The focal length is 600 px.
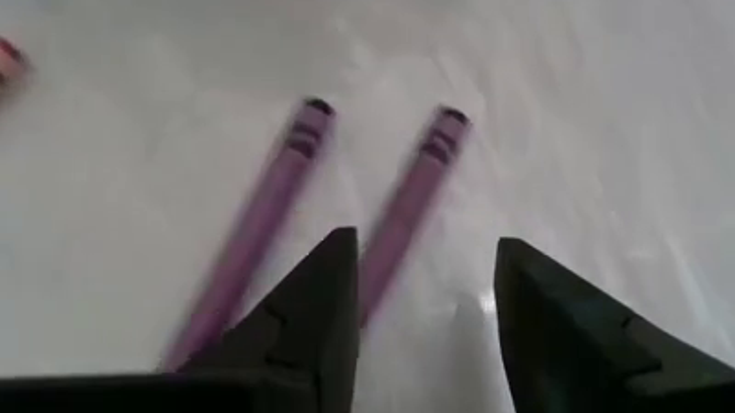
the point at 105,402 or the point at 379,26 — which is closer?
the point at 105,402

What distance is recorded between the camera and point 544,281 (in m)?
0.084

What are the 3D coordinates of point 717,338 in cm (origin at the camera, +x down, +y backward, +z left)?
(2.9, -13.2, -7.7)

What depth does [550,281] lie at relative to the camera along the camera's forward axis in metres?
0.084

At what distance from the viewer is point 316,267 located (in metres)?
0.088

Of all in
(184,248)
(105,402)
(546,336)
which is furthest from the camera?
(184,248)

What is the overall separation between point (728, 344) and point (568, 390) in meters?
0.078

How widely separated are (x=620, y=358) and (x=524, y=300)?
2.4 centimetres

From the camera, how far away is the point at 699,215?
0.141 metres

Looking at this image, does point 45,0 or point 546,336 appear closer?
point 546,336

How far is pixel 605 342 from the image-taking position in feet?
0.224

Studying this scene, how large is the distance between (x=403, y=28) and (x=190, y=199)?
0.224 ft

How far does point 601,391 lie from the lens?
0.225 feet

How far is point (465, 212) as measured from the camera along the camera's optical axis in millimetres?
138

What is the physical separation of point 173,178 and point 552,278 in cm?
8.6

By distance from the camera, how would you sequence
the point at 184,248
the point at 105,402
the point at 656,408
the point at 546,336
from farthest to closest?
the point at 184,248, the point at 546,336, the point at 656,408, the point at 105,402

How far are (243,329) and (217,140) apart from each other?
0.250 ft

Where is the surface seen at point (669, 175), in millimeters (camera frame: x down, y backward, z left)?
(-8, -144, -74)

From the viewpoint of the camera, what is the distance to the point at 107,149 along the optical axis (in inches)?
5.29

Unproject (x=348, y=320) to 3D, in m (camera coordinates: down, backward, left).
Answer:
(0.016, -0.085, 0.003)

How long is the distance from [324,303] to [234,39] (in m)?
0.093

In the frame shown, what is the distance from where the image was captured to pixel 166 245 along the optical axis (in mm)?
129

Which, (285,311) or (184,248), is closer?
(285,311)
